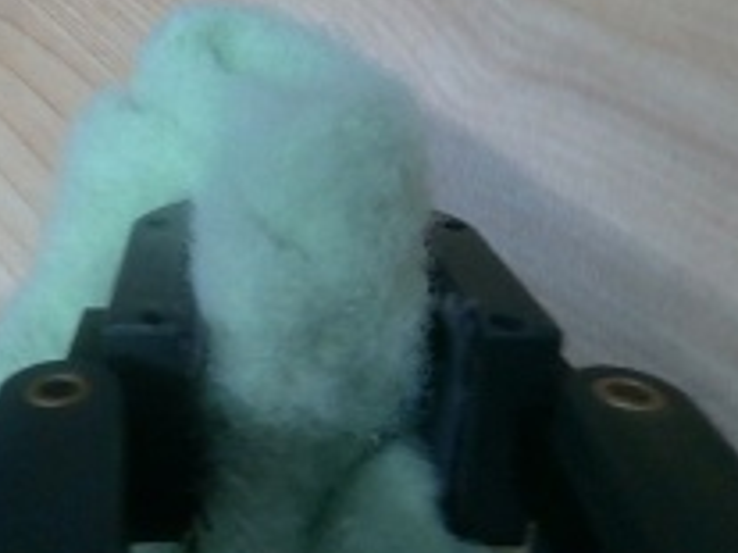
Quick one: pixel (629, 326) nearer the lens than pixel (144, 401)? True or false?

False

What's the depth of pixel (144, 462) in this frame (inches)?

2.8 inches

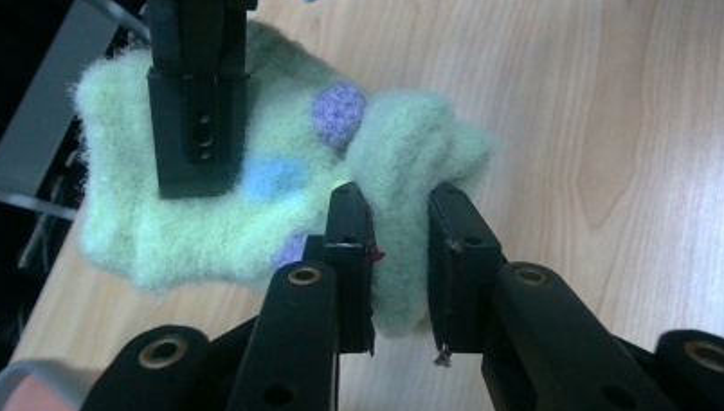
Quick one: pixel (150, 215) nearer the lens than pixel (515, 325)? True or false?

False

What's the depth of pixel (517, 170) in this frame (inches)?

8.3 inches

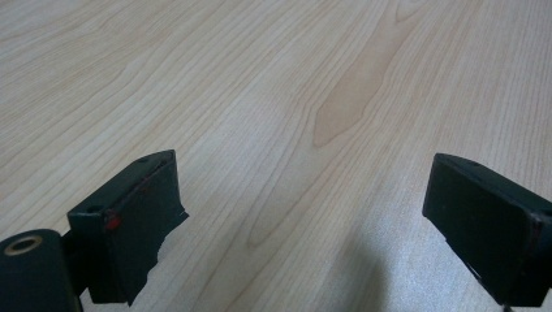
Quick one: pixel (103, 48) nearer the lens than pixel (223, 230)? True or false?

False

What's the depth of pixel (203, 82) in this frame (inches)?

6.7 inches

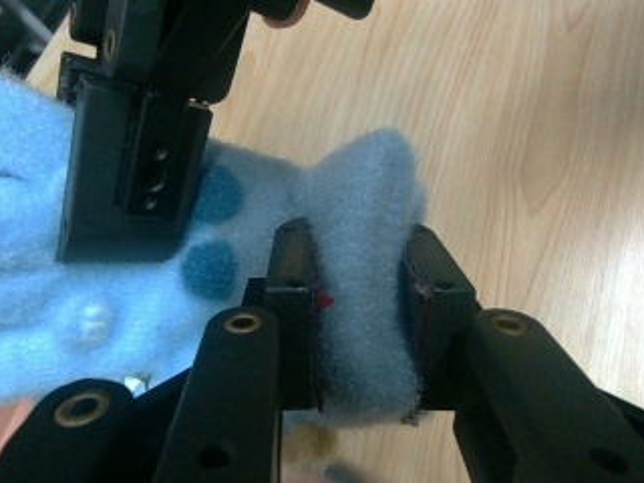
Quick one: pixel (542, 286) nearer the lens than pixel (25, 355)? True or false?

False

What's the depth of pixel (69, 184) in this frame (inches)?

3.3 inches

